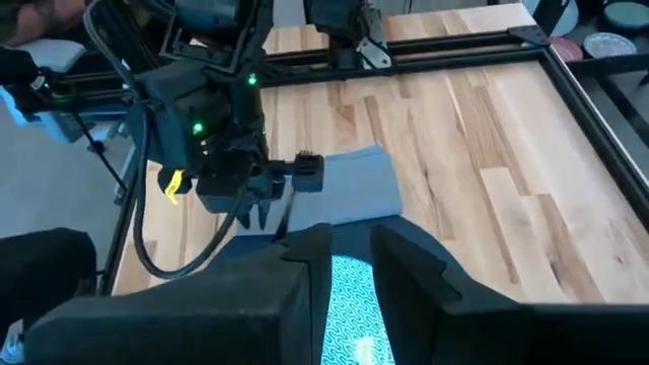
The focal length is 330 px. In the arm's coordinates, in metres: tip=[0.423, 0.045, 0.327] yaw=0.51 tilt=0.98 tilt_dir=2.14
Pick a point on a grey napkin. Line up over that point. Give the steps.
Grey napkin: at (359, 197)
Where the gripper would land: below the image
Gap right in the image ≈ 0.018 m
Gap up in the image ≈ 0.217 m
Image right, in the arm's axes = (cos(yaw), sin(yaw)) = (cos(0.51), sin(0.51)) = (0.873, 0.488)
Image up, in the arm's axes = (-sin(yaw), cos(yaw)) = (-0.488, 0.873)
Move = gap right × image right + gap up × image up = 0.018 × (0.873, 0.488) + 0.217 × (-0.488, 0.873) = (-0.090, 0.198) m
Goal = tip + move = (0.423, 0.045) + (-0.090, 0.198) = (0.333, 0.243) m
Distance to move = √((-0.090)² + 0.198²) = 0.217 m
Already lined up (within 0.02 m)? 0.217 ≥ 0.02, so no
